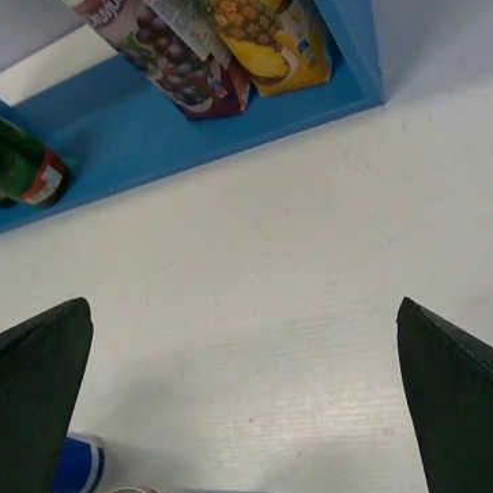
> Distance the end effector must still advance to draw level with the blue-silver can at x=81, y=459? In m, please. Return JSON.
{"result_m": 0.057}
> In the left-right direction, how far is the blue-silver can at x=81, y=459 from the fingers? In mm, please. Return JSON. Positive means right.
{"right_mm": -133}
